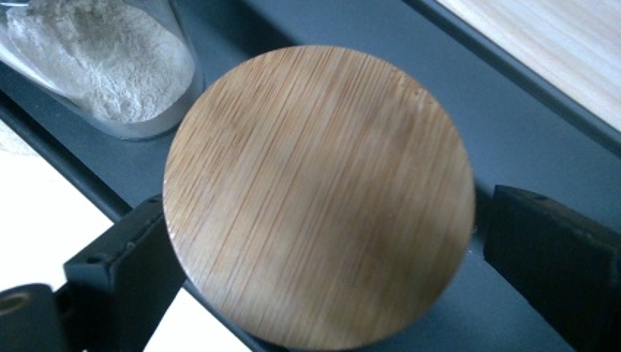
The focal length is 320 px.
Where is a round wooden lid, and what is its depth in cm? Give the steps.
Location: (320, 188)
Endpoints: (164, 198), (473, 198)
Apparent span = 473 - 164 = 309 px
Real span ~ 6.8 cm
Depth = focal length * real span / apparent span = 320 * 6.8 / 309 = 7.0 cm
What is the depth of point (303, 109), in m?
0.074
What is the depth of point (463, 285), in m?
0.152
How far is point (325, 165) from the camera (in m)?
0.071
